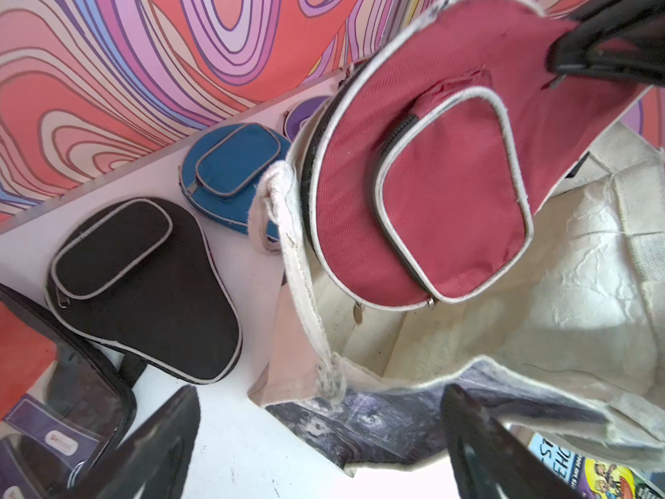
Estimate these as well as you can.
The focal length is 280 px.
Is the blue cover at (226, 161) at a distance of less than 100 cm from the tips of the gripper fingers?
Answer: yes
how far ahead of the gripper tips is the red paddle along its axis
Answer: 16.9 cm
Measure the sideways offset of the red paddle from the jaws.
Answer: left by 34.9 cm
